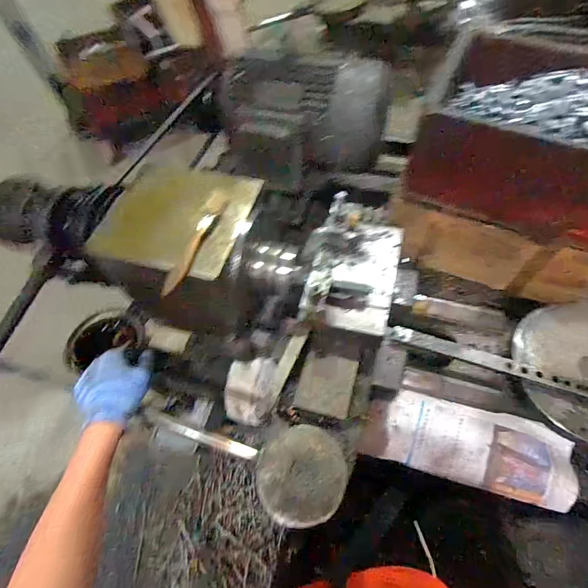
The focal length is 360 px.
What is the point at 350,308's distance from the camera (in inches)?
18.46

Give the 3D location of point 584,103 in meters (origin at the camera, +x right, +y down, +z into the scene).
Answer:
(0.410, -0.268, 0.494)

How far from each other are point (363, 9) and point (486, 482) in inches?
52.51

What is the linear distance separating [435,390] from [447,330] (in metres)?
0.098

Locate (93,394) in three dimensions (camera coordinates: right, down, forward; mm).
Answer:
(-252, 125, 461)

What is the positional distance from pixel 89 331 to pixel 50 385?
0.106 metres

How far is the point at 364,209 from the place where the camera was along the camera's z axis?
0.587 m

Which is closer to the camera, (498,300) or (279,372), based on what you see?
(279,372)

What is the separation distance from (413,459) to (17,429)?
1.977ft

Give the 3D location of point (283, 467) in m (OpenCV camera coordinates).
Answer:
(-0.011, 0.196, 0.410)

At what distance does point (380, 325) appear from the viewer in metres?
0.467

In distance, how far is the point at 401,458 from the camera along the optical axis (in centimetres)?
54.9

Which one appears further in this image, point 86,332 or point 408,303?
point 86,332

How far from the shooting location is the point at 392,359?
0.499 metres

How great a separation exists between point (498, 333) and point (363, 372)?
218mm

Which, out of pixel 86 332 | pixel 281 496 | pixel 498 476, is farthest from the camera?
pixel 86 332

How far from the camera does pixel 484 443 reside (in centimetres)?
53.4

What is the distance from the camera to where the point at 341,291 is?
18.47 inches

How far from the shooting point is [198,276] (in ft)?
1.306

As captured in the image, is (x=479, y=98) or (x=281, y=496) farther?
(x=479, y=98)

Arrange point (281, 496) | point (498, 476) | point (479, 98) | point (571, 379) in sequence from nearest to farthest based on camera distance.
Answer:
point (281, 496) → point (571, 379) → point (498, 476) → point (479, 98)

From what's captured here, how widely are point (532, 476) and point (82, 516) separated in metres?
0.586

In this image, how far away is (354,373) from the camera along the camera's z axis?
47.0cm
